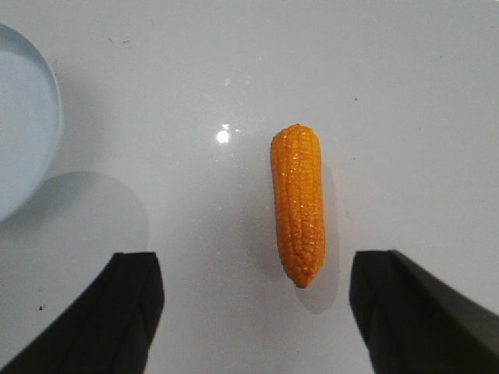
* **real length of the corn (mm):** 133
* **grip width for the corn (mm):** 37
